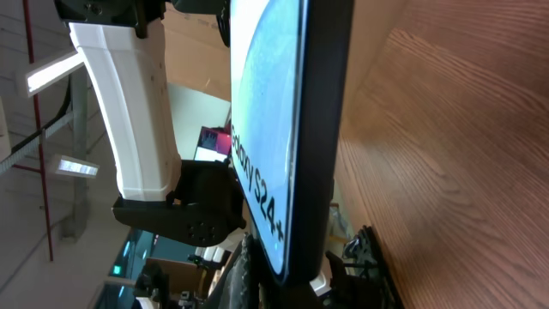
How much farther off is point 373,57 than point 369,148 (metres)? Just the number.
0.12

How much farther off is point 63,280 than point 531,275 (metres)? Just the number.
3.21

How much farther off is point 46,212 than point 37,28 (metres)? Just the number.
0.63

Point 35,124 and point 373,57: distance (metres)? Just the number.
3.81

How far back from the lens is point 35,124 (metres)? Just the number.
3.16

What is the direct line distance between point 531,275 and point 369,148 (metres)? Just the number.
0.42

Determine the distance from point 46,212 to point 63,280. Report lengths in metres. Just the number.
0.89

